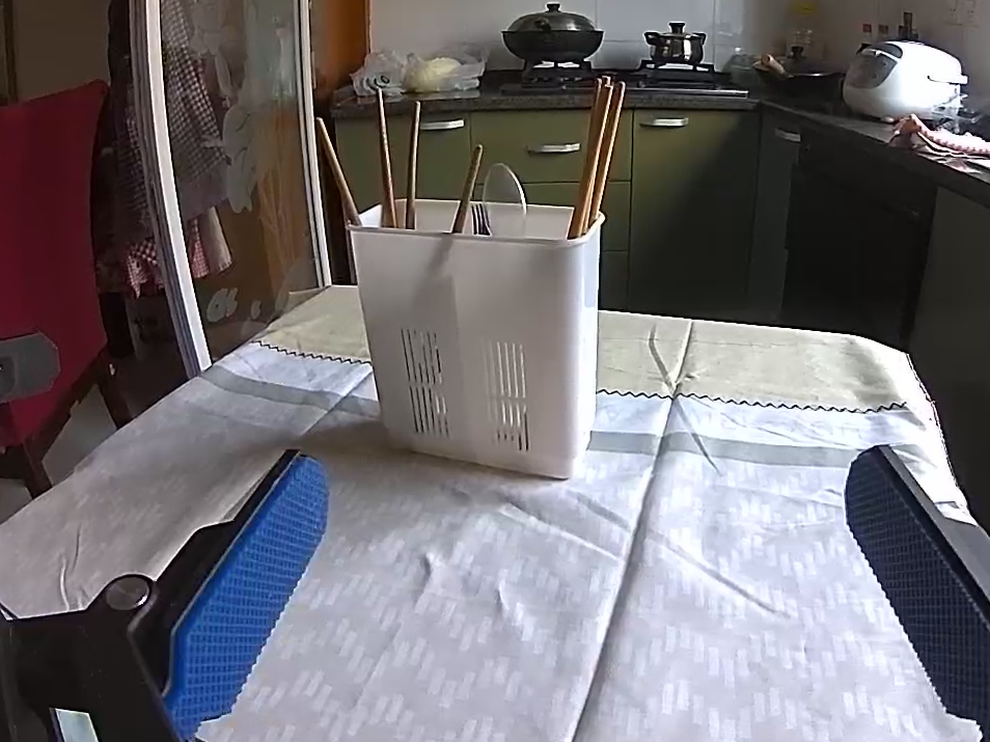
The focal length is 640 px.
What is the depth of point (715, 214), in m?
1.952
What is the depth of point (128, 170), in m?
1.070
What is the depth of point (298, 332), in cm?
56.8
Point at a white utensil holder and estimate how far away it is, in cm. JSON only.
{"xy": [477, 326], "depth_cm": 35.3}
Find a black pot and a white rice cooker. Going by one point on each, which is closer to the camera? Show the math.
Black pot: at (552, 36), depth ≈ 184.0 cm
White rice cooker: at (898, 78), depth ≈ 139.4 cm
Compare the depths: 139.4 < 184.0
Closer: white rice cooker
